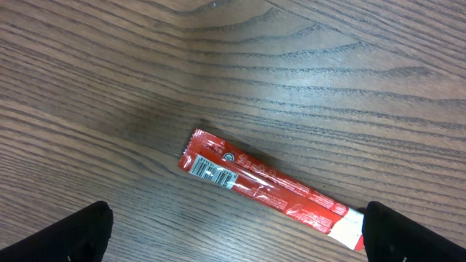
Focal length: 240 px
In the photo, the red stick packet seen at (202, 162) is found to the left of the gripper.
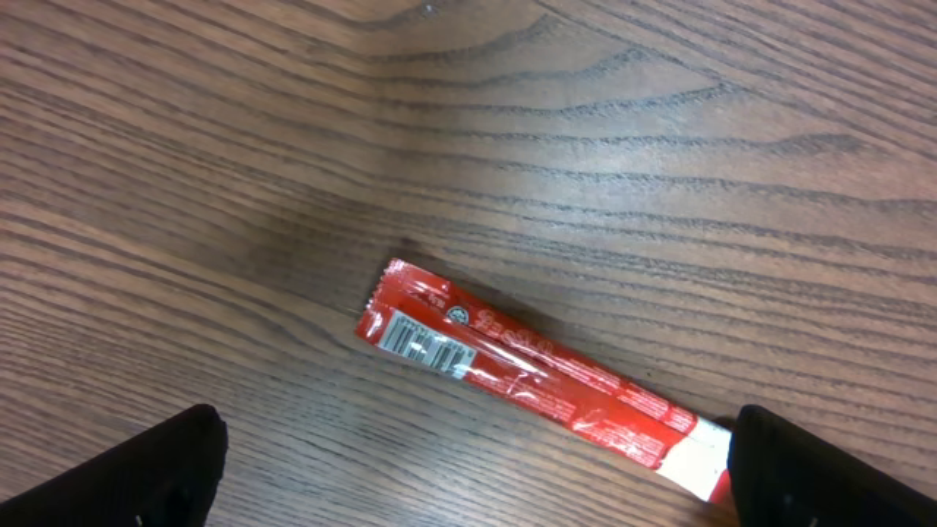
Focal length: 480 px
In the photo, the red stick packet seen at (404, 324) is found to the left of the gripper.
